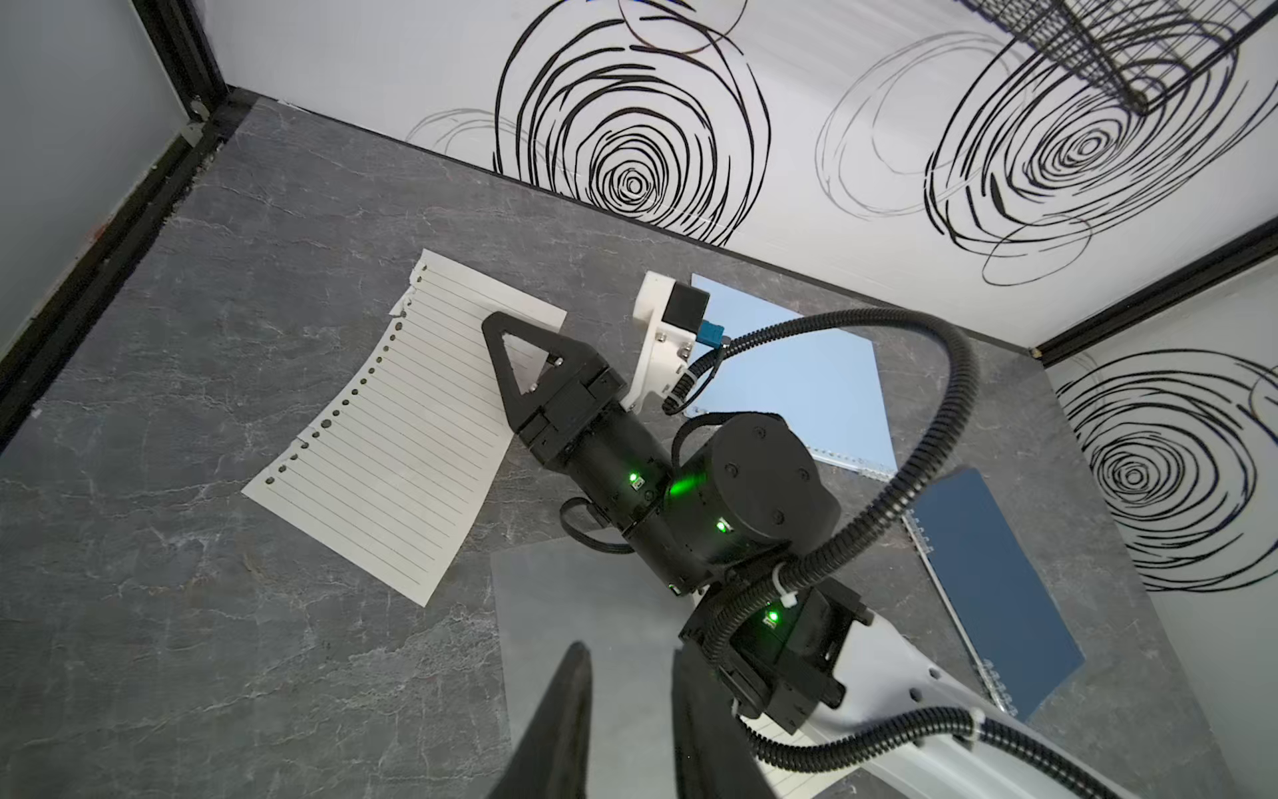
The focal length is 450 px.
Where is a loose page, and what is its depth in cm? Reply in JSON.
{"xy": [394, 443], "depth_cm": 33.8}
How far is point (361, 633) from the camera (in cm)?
28.4
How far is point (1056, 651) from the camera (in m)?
0.476
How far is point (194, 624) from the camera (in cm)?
25.9
